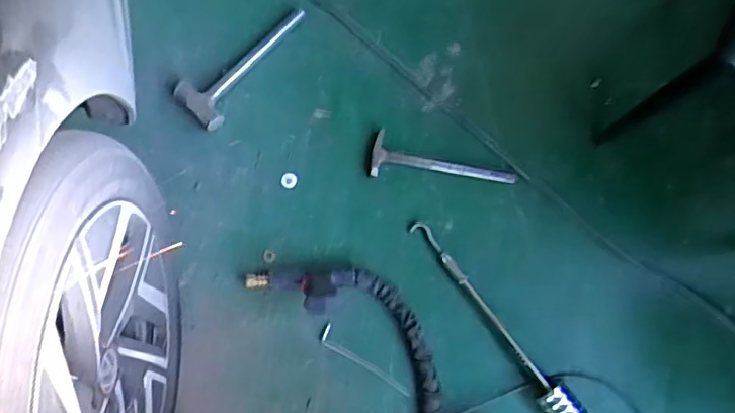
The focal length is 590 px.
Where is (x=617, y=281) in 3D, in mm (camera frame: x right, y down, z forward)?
(486, 147, 1151)

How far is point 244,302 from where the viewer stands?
1.15 m

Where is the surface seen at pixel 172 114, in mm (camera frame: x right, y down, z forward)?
(-397, -186, 1202)

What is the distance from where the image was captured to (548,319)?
1204 millimetres

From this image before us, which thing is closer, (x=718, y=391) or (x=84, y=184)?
(x=84, y=184)

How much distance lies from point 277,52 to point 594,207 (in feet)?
2.36

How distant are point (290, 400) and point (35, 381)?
61.2cm

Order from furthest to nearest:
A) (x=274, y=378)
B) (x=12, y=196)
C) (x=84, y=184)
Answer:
(x=274, y=378) > (x=84, y=184) > (x=12, y=196)

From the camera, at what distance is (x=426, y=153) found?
3.999 ft

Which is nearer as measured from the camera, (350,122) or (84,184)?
(84,184)

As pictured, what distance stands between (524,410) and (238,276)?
609 millimetres

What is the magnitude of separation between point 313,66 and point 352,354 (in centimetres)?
59.5

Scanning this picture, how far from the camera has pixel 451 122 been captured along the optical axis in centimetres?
122.7

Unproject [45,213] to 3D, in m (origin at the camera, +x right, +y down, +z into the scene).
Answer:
(-0.327, 0.007, 0.600)

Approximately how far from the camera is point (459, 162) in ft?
4.00

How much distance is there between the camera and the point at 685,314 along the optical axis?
43.90 inches

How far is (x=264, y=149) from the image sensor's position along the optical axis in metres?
1.20

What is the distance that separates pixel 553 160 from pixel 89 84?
2.840 ft

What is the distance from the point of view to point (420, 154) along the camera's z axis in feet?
4.00

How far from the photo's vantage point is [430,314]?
117.5 cm

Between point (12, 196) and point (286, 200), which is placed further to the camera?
point (286, 200)

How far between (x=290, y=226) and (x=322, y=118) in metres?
0.23

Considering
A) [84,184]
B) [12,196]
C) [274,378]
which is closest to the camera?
[12,196]
